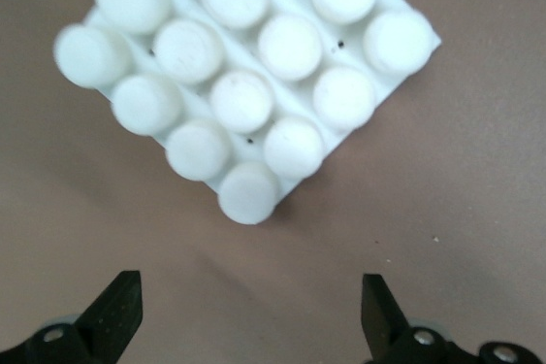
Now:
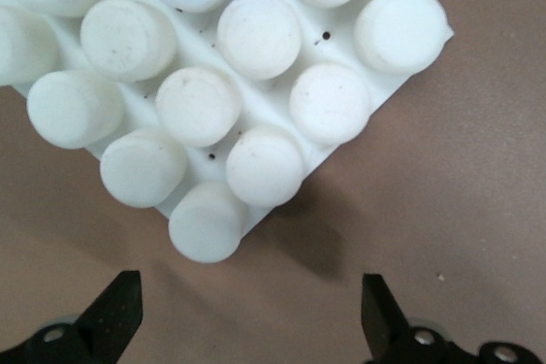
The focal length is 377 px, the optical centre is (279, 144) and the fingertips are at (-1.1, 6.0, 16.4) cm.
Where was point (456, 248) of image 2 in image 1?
[448, 215]
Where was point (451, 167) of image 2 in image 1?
[442, 148]
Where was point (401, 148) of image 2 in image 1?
[402, 133]
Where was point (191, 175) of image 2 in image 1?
[234, 156]
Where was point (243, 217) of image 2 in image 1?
[277, 187]
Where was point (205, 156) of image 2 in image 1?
[245, 141]
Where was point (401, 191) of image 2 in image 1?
[402, 168]
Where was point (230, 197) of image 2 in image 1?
[266, 172]
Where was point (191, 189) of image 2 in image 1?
[234, 167]
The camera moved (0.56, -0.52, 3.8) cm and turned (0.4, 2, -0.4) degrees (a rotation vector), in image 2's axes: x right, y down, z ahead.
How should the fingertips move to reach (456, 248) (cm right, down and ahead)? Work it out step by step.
In image 1: (448, 215)
Lens distortion: small
Corrected for the turn = (448, 215) rotated by (-0.4, -2, 0.4) degrees = (432, 218)
Disparity in y = 218 - 248 = -30 px
Pixels from centre = 218 - 144 = 74 px
Depth = (focal length · move down - pixels from centre · move ahead) / disparity = (377 · (-0.52) - 74 · 3.8) / (-30) = (-196.04 - 281.2) / (-30) = -477.24 / (-30) = 15.9 cm
Right of the camera = (x - centre x) · depth / focal length = (456 - 279) · 15.9 / 377 = 7.5 cm
Down from the camera = (y - centre y) · depth / focal length = (248 - 144) · 15.9 / 377 = 4.4 cm
Offset = (right, down, depth) - fingertips = (7.5, 4.4, 15.9) - (-1.1, 6.0, 16.4) = (8.6, -1.6, -0.5) cm
Between the fingers? no
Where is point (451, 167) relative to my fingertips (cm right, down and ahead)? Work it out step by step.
In image 1: (442, 148)
Lens distortion: small
Corrected for the turn = (442, 148) rotated by (-0.4, -2, 0.4) degrees = (427, 152)
Disparity in x = 427 - 451 = -24 px
Pixels from centre = 427 - 279 = 148 px
Depth = (focal length · move right - pixels from centre · move ahead) / disparity = (377 · 0.56 - 148 · 3.8) / (-24) = (211.12 - 562.4) / (-24) = -351.28 / (-24) = 14.6 cm
Right of the camera = (x - centre x) · depth / focal length = (451 - 279) · 14.6 / 377 = 6.7 cm
Down from the camera = (y - centre y) · depth / focal length = (167 - 144) · 14.6 / 377 = 0.9 cm
Offset = (right, down, depth) - fingertips = (6.7, 0.9, 14.6) - (-1.1, 6.0, 16.4) = (7.8, -5.1, -1.8) cm
Between the fingers? no
